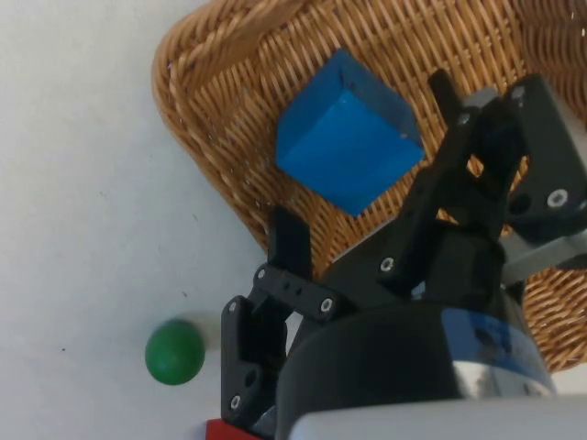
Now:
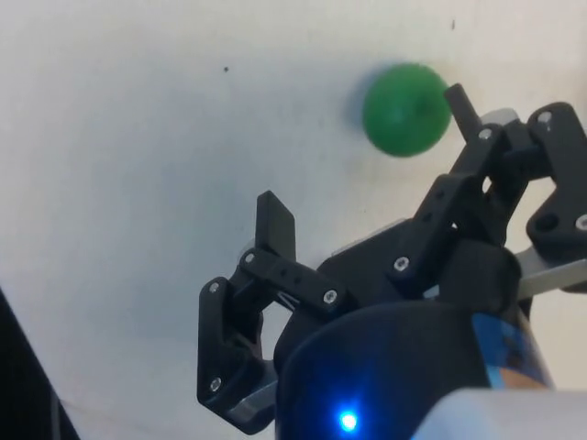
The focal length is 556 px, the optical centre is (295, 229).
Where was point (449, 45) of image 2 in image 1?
[191, 302]
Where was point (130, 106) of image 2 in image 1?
[18, 381]
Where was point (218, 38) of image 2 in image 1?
[49, 336]
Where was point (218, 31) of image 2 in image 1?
[47, 333]
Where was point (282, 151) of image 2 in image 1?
[127, 378]
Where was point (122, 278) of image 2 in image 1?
out of view
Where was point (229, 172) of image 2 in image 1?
[101, 397]
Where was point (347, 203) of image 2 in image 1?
[189, 394]
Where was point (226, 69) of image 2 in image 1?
[63, 348]
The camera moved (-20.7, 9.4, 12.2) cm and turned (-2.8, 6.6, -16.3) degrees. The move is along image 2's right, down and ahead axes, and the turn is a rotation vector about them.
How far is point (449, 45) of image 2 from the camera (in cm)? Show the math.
In image 1: (191, 302)
Lens distortion: small
With the camera's turn undone = (191, 302) rotated by (2.8, -6.6, 16.3) degrees = (111, 235)
Shift in x = 111 − 449 = -338 px
Pixels from centre = 111 − 295 = -184 px
Depth = (focal length × move right − pixels from centre × move ahead) ÷ shift = (556 × (-20.7) − (-184) × 12.2) ÷ (-338) = (-11509.2 − (-2244.8)) ÷ (-338) = -9264.4 ÷ (-338) = 27.4 cm
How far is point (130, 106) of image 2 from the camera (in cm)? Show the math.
In image 1: (18, 381)
Lens distortion: small
With the camera's turn undone = (18, 381) rotated by (2.8, -6.6, 16.3) degrees = (-94, 264)
Shift in x = -94 − 130 = -224 px
Pixels from centre = -94 − 295 = -389 px
Depth = (focal length × move right − pixels from centre × move ahead) ÷ shift = (556 × (-20.7) − (-389) × 12.2) ÷ (-224) = (-11509.2 − (-4745.8)) ÷ (-224) = -6763.4 ÷ (-224) = 30.2 cm
